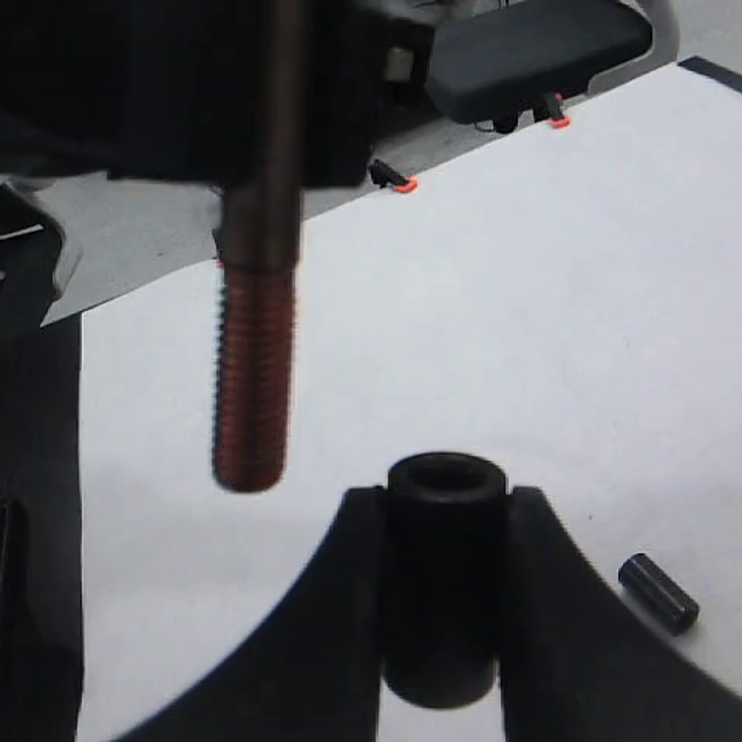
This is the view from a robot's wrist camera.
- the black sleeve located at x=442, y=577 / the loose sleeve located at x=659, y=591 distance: 10 in
